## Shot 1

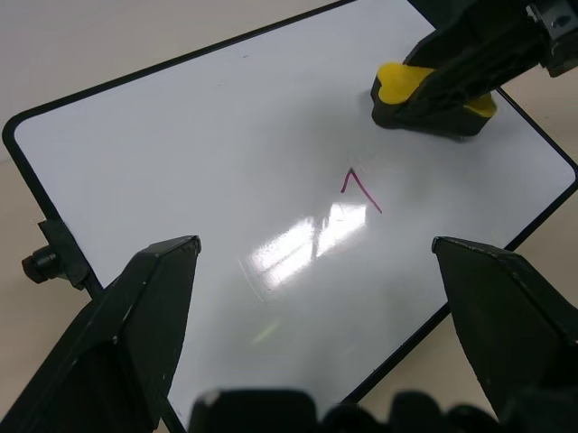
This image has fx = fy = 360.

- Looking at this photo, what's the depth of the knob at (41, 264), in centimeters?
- It's 15.0 centimetres away.
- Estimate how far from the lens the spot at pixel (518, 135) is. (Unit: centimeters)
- Looks like 24.1 centimetres.
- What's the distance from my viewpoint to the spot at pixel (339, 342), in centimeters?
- It's 16.0 centimetres away.
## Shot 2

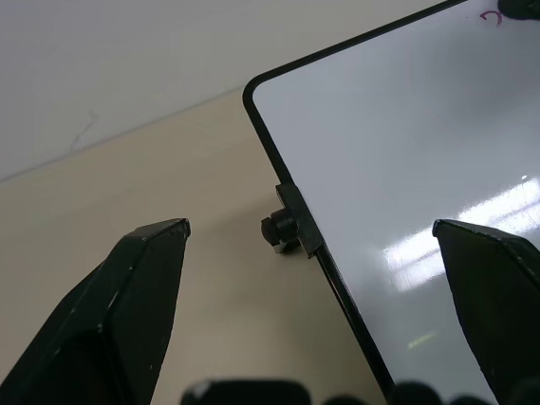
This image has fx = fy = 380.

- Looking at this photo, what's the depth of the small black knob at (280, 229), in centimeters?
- I'd say 15.5 centimetres.
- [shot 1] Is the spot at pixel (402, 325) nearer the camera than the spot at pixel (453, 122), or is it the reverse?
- The spot at pixel (402, 325) is closer to the camera.
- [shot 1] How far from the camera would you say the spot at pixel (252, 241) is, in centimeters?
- Around 17.2 centimetres.
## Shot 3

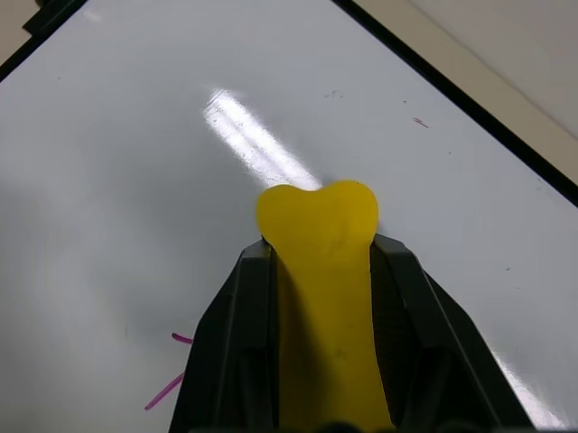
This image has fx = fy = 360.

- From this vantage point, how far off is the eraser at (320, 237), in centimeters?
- Its depth is about 9.1 centimetres.
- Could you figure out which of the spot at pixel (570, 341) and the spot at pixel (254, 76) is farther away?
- The spot at pixel (254, 76) lies farther out.
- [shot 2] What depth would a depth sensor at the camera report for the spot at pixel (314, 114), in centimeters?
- Its depth is about 17.0 centimetres.
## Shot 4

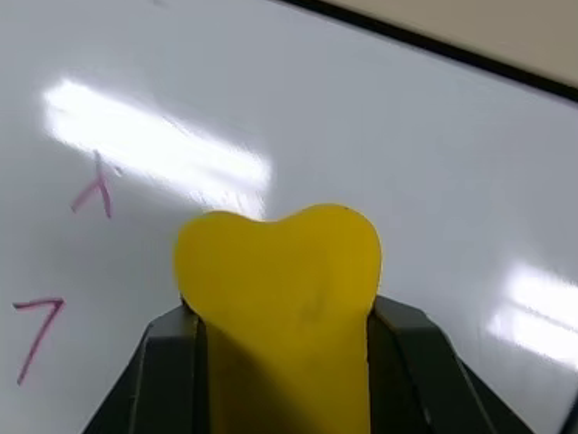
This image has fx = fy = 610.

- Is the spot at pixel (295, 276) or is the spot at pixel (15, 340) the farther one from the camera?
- The spot at pixel (15, 340) is more distant.
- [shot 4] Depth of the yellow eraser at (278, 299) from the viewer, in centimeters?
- Maybe 9.0 centimetres.
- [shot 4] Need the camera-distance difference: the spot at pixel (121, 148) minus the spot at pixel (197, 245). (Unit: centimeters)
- The spot at pixel (121, 148) is farther by 9.2 centimetres.
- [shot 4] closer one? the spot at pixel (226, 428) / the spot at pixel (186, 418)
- The spot at pixel (186, 418) is closer to the camera.
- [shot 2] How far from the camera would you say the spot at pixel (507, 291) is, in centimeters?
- 7.2 centimetres, roughly.
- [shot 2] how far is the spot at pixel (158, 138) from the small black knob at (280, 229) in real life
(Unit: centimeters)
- Just about 27.3 centimetres.
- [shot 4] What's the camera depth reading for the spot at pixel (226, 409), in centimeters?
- Maybe 8.9 centimetres.
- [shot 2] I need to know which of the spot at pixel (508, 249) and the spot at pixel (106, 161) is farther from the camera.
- That's the spot at pixel (106, 161).
